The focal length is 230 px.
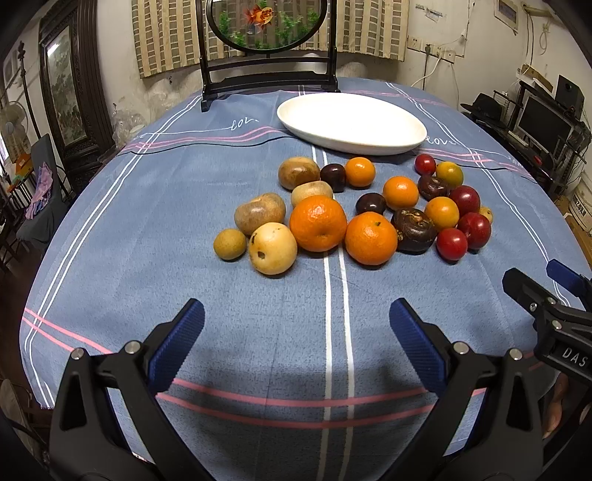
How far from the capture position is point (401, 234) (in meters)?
0.18

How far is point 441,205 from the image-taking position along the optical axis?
0.19 meters

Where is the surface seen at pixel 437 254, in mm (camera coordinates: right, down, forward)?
(134, 19, 184)

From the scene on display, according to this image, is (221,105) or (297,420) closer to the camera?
(297,420)

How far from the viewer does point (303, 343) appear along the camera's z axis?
13.8 cm

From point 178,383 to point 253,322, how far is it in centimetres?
7.1

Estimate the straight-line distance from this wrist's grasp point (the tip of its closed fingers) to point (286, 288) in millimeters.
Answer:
37

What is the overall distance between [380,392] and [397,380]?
1.4 cm

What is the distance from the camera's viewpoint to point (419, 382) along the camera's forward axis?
106 mm

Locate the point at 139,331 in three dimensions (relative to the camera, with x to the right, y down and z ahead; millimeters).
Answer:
(-126, 78, 139)

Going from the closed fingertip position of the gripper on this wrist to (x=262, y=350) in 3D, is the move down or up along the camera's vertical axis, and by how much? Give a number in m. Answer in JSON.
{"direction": "down", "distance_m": 0.040}

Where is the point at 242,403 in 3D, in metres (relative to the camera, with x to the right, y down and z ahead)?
(-0.032, 0.100, 0.105)

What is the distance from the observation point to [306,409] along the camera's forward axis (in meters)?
0.10

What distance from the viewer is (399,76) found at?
96.1 cm

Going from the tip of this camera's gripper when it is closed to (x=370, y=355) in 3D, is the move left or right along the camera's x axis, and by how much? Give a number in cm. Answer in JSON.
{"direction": "right", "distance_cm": 4.9}

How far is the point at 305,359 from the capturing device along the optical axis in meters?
0.13

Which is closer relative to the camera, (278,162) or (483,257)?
(483,257)

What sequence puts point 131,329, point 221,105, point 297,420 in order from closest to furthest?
point 297,420 → point 131,329 → point 221,105

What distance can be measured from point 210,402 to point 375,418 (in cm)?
9.9

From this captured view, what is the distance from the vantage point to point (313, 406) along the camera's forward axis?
0.339ft

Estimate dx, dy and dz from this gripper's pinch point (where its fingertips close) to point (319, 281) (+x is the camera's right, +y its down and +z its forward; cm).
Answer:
(1.8, 0.1, 4.1)

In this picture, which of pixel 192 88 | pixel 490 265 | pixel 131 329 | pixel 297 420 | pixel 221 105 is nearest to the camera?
pixel 297 420

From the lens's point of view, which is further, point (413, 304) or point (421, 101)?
point (421, 101)

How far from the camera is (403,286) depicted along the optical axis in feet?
0.54

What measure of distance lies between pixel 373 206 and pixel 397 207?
0.110 ft

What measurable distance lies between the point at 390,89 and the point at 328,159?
1.709 feet

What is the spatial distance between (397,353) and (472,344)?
6.9 centimetres
